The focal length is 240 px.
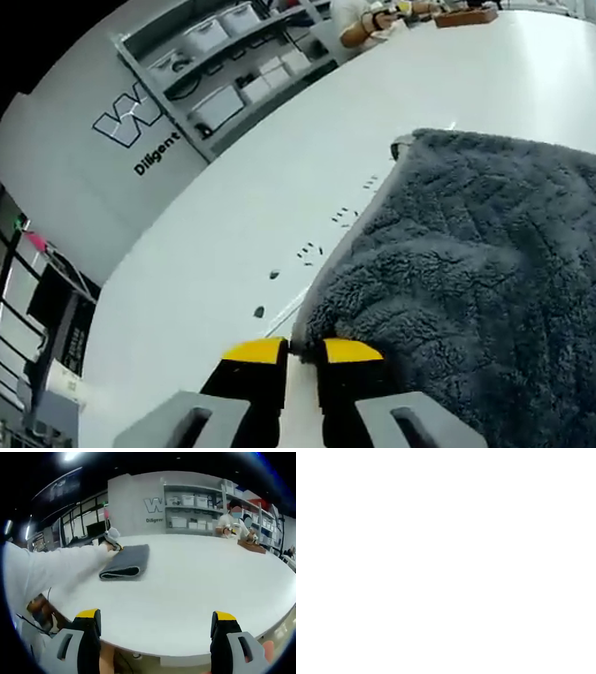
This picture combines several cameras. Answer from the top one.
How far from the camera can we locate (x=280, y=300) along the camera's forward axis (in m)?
0.183

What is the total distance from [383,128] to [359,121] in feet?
0.201

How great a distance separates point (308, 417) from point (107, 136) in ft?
8.110

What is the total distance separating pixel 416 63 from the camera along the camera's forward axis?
1.337 feet

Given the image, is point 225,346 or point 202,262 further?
point 202,262

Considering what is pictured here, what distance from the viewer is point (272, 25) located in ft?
6.570

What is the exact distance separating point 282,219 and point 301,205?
0.97 inches

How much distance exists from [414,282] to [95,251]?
2568 millimetres

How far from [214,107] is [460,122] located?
6.414 ft

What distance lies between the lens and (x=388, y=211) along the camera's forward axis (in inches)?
5.07

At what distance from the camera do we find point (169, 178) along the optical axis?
80.93 inches

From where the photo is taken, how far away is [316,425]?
10.0 centimetres

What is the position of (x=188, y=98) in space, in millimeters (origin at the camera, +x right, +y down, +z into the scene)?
(-1027, -1182, 1903)

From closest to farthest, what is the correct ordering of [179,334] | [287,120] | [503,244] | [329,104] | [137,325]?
[503,244], [179,334], [137,325], [329,104], [287,120]

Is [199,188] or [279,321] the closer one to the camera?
[279,321]

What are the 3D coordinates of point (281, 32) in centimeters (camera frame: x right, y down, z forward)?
(-18.3, -212.1, 208.9)

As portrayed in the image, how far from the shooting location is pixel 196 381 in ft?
0.536

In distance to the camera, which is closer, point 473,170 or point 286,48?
point 473,170

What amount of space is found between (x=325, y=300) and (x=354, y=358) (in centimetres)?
3.6

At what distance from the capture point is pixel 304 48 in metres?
2.173

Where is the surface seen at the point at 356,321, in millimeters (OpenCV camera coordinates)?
(25, 42, 98)

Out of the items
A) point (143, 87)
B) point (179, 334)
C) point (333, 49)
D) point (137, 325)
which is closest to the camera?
point (179, 334)

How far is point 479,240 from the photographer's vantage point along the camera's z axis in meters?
0.089
